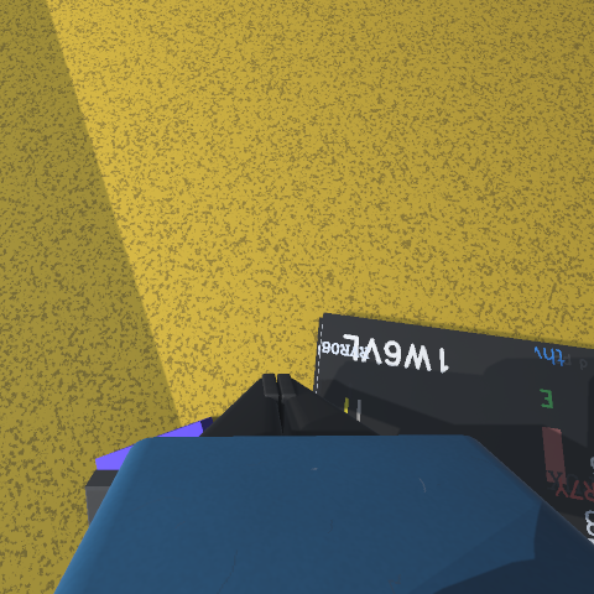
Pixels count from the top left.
Given the book @ (x=507, y=408) and pixel (x=360, y=183), the closer one to the gripper is the book @ (x=507, y=408).
The lateral shift required before the jaws line up with pixel (x=522, y=427) is 10.7 centimetres right.
Pixel (x=522, y=427) lies ahead of the gripper tips, along the gripper axis, by 1.3 centimetres.
